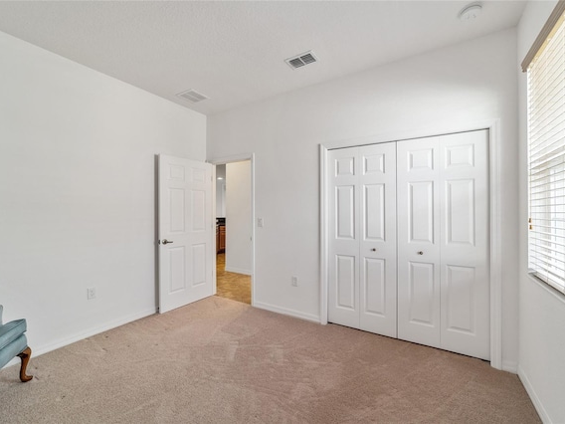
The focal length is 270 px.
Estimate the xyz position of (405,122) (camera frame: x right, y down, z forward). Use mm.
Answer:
(1183, -853, 2522)

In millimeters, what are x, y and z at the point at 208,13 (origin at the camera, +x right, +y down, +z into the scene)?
(-548, -1480, 2025)

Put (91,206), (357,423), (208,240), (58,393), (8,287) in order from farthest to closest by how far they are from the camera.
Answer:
(208,240) > (91,206) > (8,287) > (58,393) > (357,423)

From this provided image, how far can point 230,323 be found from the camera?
3051 millimetres

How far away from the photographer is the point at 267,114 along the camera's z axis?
137 inches

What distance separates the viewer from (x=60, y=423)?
1.69 metres

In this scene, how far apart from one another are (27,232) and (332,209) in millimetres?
2852

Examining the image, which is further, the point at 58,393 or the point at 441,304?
the point at 441,304

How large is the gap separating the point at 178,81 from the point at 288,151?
4.81 ft

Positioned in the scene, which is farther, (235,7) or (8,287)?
(8,287)

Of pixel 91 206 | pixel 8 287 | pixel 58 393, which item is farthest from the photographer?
pixel 91 206

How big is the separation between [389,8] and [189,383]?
3.12 metres

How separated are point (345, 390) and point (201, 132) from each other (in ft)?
12.1

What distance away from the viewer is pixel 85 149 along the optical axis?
2.84 m

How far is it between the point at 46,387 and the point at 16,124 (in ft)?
7.01

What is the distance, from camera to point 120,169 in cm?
313

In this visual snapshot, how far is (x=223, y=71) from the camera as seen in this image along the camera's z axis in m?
2.85

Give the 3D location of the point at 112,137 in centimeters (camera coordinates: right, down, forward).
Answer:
(-188, -82, 306)

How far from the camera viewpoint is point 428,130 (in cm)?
238

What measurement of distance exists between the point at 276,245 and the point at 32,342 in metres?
2.44

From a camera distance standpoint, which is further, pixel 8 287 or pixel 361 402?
pixel 8 287

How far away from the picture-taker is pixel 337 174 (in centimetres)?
293

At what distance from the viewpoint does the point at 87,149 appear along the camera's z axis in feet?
9.35
